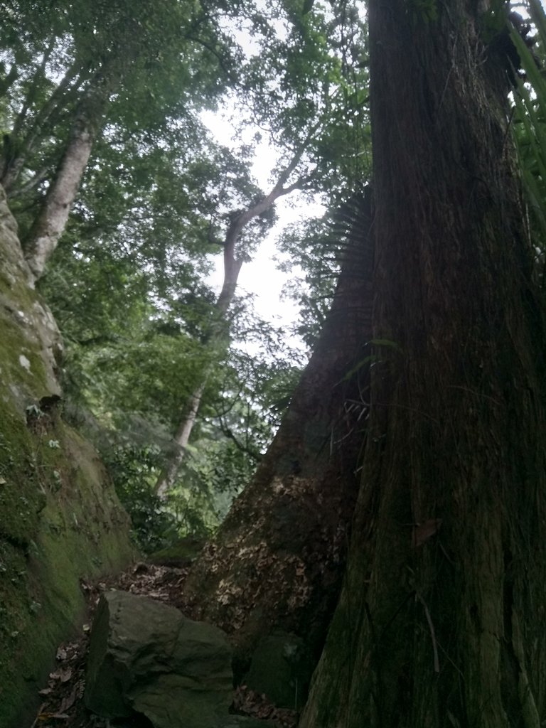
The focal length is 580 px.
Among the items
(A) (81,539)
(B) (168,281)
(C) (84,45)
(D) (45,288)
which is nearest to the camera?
(A) (81,539)

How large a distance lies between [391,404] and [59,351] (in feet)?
14.5

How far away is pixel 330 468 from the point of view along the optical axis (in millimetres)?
3721

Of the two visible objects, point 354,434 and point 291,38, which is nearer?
point 354,434

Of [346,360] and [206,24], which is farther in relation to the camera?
[206,24]

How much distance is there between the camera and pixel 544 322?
2.24m

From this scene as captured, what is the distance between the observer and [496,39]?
2916 millimetres

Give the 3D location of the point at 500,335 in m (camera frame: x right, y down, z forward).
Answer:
(0.88, -0.11, 2.23)

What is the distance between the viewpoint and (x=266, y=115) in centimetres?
1137

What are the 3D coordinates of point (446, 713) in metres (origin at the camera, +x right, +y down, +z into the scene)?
(0.55, 1.11, 1.83)

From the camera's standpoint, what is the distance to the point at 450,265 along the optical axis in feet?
7.91

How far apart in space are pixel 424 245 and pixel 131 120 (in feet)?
35.5

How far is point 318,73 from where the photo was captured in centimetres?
1125

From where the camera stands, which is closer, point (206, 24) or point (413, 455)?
point (413, 455)

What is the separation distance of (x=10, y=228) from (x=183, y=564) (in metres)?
4.07

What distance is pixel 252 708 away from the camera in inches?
115

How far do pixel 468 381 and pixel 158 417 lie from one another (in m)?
8.86

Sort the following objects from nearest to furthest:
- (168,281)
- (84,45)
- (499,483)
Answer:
(499,483) → (84,45) → (168,281)

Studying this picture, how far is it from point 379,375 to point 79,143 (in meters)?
6.64

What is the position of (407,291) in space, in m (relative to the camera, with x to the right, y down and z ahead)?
(0.59, -0.32, 2.54)

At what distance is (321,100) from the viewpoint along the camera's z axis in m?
11.8

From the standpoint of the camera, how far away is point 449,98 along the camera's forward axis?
275 centimetres

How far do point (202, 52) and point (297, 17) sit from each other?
2156 mm
